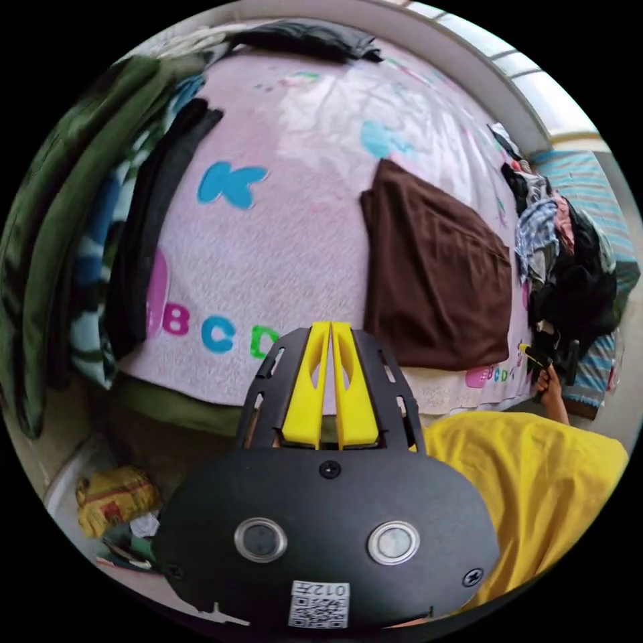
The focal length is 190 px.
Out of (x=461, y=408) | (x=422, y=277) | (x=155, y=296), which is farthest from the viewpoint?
(x=461, y=408)

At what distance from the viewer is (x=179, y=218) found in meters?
0.192

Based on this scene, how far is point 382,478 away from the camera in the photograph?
0.141 feet

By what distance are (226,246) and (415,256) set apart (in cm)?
29.5

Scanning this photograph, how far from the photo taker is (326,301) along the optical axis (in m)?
0.262

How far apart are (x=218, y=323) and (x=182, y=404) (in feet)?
0.459

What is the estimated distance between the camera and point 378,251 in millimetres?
266

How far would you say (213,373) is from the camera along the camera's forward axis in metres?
0.223

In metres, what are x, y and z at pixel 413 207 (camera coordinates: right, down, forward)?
(0.162, -0.216, 0.278)

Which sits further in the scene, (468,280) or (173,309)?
(468,280)

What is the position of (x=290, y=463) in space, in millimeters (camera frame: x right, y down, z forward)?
(-10, 41, 48)

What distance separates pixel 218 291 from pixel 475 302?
1.591 feet

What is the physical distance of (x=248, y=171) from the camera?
0.689 feet

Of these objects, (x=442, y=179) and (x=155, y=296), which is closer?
(x=155, y=296)

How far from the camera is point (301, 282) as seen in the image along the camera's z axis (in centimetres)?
25.3

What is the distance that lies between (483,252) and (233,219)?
0.530 m

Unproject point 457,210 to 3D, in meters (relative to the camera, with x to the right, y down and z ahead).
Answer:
(0.299, -0.260, 0.311)

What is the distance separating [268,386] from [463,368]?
420 mm

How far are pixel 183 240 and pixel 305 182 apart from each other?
0.641 ft

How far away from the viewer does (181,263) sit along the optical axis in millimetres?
201

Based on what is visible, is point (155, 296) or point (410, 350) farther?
point (410, 350)

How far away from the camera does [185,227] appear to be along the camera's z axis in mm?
197

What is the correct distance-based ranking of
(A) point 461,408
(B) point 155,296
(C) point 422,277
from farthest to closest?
(A) point 461,408 > (C) point 422,277 > (B) point 155,296
